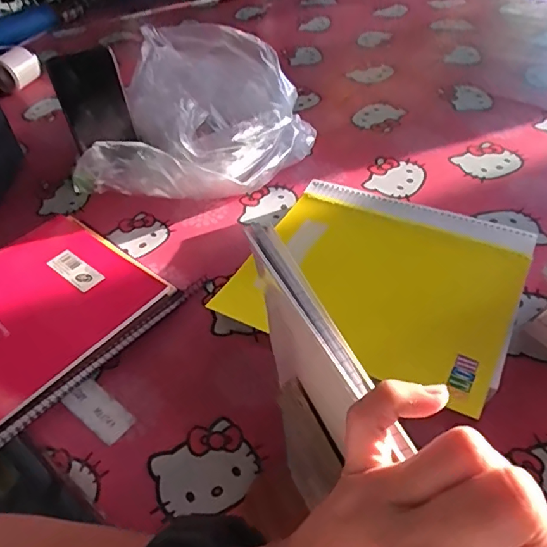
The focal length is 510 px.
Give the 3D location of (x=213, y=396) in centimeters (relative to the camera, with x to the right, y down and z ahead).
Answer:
(-5.3, 10.8, 44.6)

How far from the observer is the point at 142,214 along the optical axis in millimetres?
627

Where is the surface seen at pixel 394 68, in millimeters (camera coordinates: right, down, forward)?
(206, -350, 866)

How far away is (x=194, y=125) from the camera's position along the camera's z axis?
665 mm

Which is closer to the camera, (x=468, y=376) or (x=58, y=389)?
(x=468, y=376)

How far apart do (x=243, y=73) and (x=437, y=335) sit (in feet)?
1.671

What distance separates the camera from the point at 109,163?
0.595m

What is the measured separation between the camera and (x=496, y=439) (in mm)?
386

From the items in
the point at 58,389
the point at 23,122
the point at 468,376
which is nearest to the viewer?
the point at 468,376

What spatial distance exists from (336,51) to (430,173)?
41.5cm

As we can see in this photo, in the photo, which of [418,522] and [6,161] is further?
[6,161]

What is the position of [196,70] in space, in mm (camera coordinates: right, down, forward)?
(-115, -302, 757)

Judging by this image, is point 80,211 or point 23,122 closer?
point 80,211

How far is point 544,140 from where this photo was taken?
680 millimetres

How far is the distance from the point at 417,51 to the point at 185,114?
1.615 ft

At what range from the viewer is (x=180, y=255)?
57.2cm

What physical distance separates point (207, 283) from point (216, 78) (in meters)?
0.376

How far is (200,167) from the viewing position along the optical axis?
0.595m

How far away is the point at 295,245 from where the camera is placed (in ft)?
1.739

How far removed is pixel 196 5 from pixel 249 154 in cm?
77.6

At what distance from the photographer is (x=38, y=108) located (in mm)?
871

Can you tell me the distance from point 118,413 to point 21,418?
0.079m

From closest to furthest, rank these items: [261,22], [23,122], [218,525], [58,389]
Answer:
1. [218,525]
2. [58,389]
3. [23,122]
4. [261,22]
